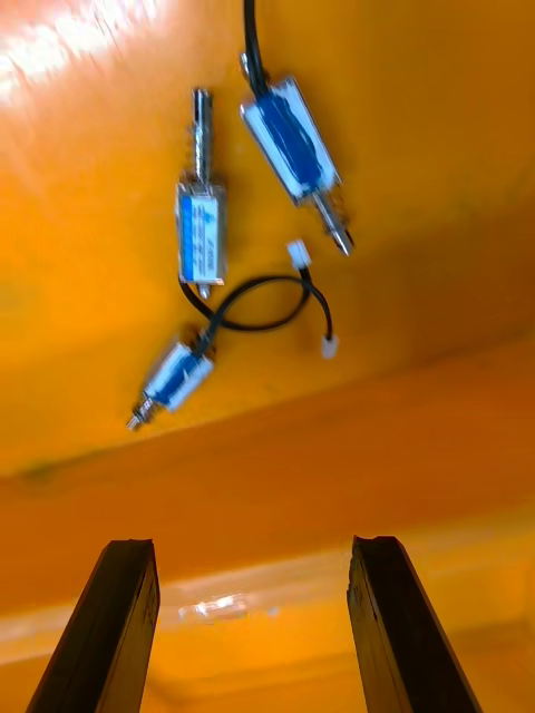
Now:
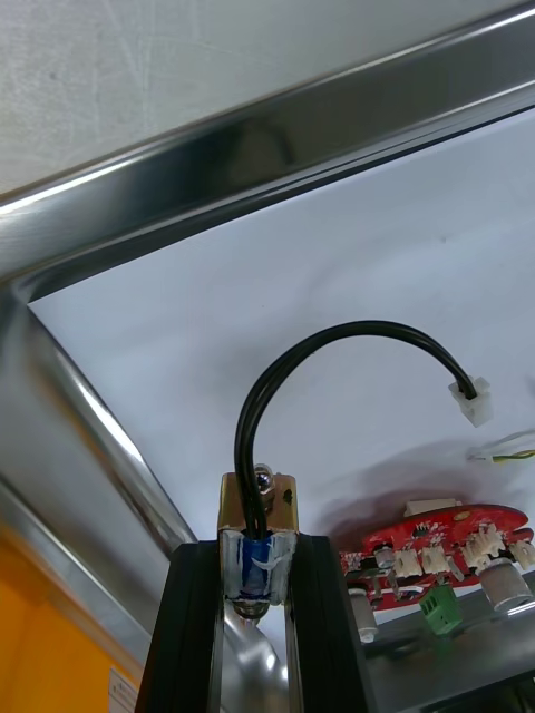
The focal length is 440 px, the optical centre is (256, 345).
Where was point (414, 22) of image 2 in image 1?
out of view
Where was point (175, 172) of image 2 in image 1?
out of view
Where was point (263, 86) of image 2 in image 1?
out of view
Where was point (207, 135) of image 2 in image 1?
out of view
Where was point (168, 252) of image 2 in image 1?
out of view
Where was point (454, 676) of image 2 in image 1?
out of view
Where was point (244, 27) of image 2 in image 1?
out of view
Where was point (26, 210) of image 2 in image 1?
out of view
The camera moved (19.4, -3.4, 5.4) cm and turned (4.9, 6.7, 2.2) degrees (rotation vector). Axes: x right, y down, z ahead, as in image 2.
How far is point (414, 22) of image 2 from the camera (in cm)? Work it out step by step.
In image 1: out of view, so can't triangulate
Estimated depth ≈ 9.1 cm
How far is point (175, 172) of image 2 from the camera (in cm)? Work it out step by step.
In image 1: out of view, so can't triangulate
Estimated depth ≈ 6.9 cm
